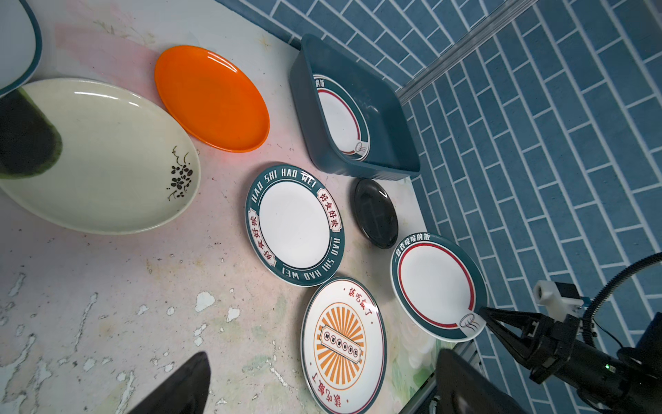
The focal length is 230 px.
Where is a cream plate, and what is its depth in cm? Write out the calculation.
Location: (120, 183)
Endpoints: (96, 233), (104, 84)
Size in pixels = √((104 − 96)² + (233 − 84)²) = 149 px
Actual size ≈ 14.6 cm
Depth = focal length × actual size ÷ size in pixels = 230 × 14.6 ÷ 149 = 22.5 cm
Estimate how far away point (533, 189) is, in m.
0.569
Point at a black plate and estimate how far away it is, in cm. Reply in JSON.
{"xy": [373, 207], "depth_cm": 51.8}
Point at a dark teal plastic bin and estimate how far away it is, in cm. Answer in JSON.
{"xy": [391, 160], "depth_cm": 63.3}
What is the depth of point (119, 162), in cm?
24.2
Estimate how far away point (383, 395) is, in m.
0.394
